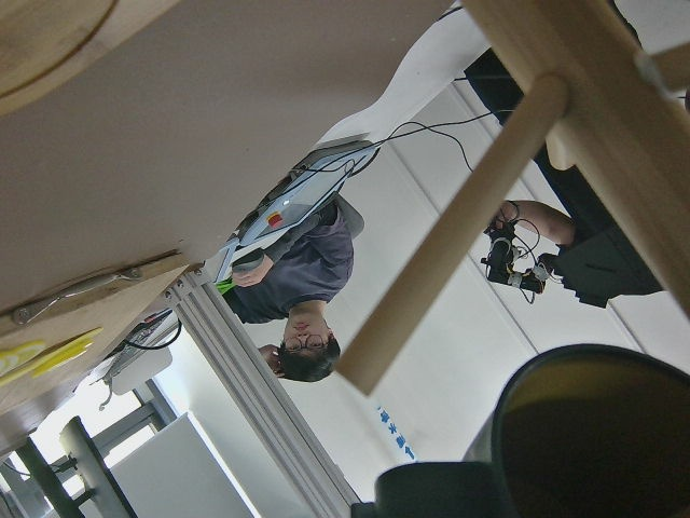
Which one's nearer, the surface at (518, 484) or the surface at (539, 270)?
For the surface at (518, 484) versus the surface at (539, 270), closer to the camera is the surface at (518, 484).
I'd like to know the distance between the surface at (52, 357) and the surface at (289, 78).
The direct distance between the surface at (52, 357) and the surface at (289, 78) works out to 14.8 inches.
Depth estimate for the surface at (211, 352), please.
The estimated depth of the surface at (211, 352) from the camera is 24.5 inches.
what is distance of the surface at (82, 250) to the camera
From the lens, the surface at (82, 250) is about 14.5 inches away.
Please report the distance between the lens and the surface at (289, 78).
In this image, the depth of the surface at (289, 78) is roughly 12.8 inches.
When you look at this photo, can you tell me which of the two, the surface at (82, 179) or the surface at (52, 357), is positioned farther away from the camera that took it?
Between the surface at (52, 357) and the surface at (82, 179), the one that lies farther from the camera is the surface at (52, 357).
